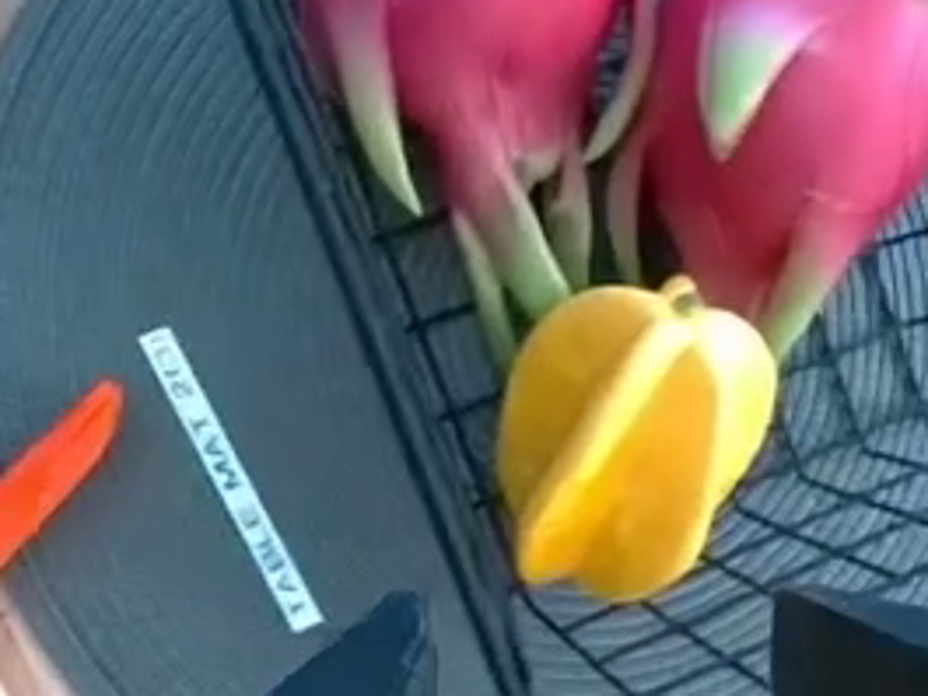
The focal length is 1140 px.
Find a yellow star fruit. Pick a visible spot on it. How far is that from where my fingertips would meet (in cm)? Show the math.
Where the fingertips would meet: at (613, 630), depth ≈ 10.9 cm
Yellow star fruit: at (632, 438), depth ≈ 28.8 cm
Ahead = object depth − fingertip depth = 28.8 − 10.9 = 17.9 cm
Right of the fingertips ≈ 2.2 cm
Down from the fingertips ≈ -1.8 cm
Straight-line distance = √(ahead² + right² + down²) = √(17.9² + 2.2² + (-1.8)²) = 18.1 cm
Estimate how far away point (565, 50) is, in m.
0.29
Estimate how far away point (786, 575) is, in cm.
37.8
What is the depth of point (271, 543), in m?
0.34
